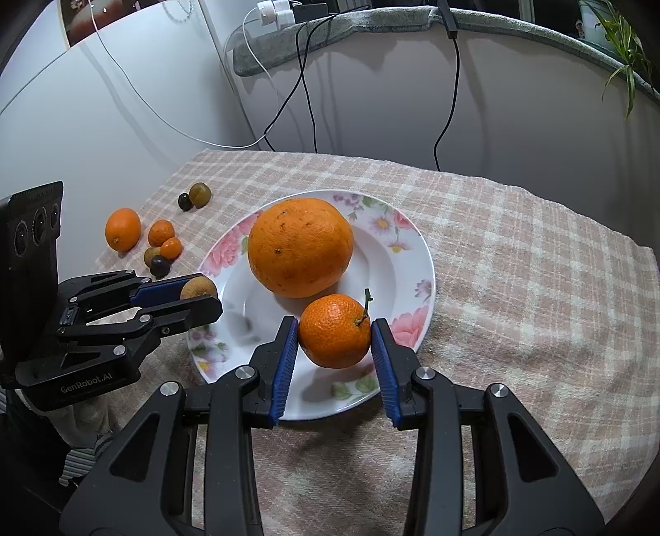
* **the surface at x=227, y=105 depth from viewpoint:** 498 mm
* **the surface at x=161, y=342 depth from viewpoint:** 192 mm
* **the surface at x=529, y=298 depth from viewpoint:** 149 mm
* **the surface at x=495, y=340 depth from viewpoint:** 139 mm
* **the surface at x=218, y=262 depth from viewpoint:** 202 mm
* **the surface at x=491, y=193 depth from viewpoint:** 222 mm
